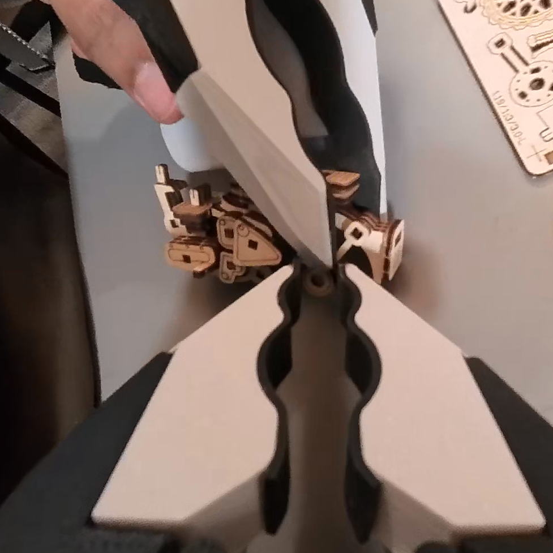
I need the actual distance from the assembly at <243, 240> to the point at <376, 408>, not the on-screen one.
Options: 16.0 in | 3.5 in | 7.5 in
3.5 in

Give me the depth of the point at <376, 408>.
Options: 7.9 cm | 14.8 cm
7.9 cm

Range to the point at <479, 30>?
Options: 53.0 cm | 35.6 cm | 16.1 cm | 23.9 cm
16.1 cm

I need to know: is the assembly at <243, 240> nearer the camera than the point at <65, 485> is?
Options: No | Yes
No

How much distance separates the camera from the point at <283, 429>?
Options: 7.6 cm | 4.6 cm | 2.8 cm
7.6 cm

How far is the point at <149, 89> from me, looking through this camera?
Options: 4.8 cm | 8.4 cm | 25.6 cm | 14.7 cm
14.7 cm

